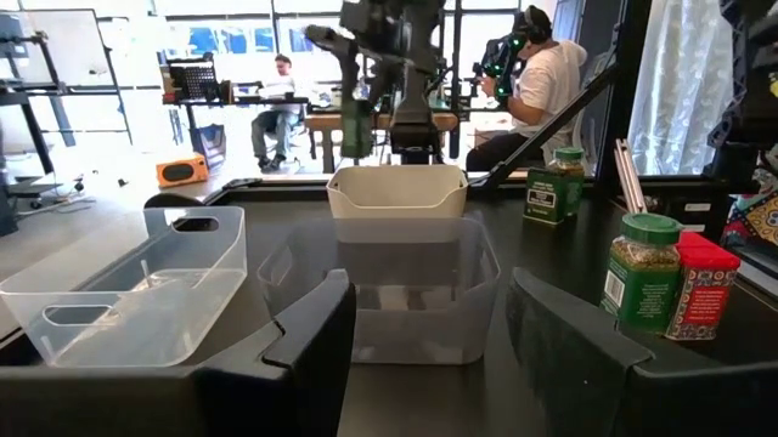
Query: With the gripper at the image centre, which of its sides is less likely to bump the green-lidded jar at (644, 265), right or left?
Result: Left
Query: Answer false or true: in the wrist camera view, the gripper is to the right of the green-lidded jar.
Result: False
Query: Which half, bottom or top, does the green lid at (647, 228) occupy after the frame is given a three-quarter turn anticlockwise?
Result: Bottom
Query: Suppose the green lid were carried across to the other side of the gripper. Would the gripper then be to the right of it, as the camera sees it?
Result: Yes
